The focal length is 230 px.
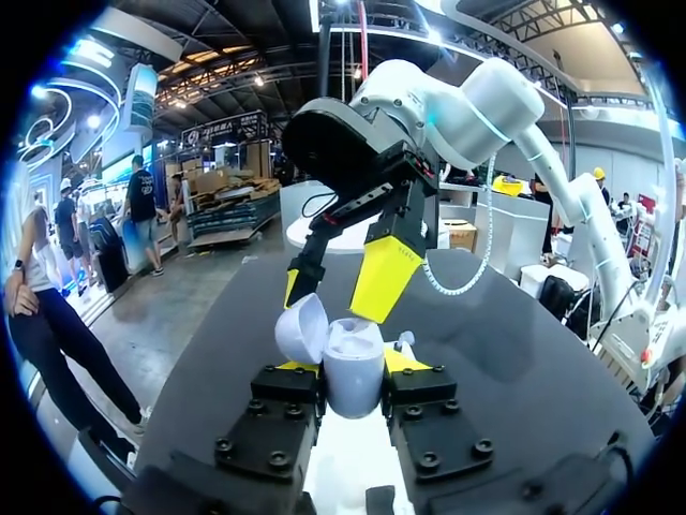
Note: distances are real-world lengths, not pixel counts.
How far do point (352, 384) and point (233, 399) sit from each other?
0.696 ft

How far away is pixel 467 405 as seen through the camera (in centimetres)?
19.0

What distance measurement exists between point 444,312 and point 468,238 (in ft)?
6.900

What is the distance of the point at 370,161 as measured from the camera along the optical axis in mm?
155

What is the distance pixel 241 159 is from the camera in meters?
4.140

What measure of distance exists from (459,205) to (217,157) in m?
4.616

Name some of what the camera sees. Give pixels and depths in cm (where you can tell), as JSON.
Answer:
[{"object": "earbud case", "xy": [354, 370], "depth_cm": 7.9}, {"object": "lid", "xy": [301, 327]}]

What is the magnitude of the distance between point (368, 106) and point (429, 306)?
33.0cm

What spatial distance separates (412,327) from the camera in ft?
1.094

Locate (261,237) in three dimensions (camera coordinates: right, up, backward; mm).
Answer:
(-1201, 323, -2760)

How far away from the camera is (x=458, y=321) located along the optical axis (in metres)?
0.340

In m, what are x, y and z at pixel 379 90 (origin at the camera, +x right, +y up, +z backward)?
(0.028, 0.183, -0.188)

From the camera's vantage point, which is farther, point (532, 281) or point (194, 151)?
point (194, 151)

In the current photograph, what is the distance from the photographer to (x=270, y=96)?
4.243m

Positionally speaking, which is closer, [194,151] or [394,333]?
[394,333]

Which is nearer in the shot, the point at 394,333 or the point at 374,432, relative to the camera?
the point at 374,432

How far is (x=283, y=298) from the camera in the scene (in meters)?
0.416

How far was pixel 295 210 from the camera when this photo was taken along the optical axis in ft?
4.162
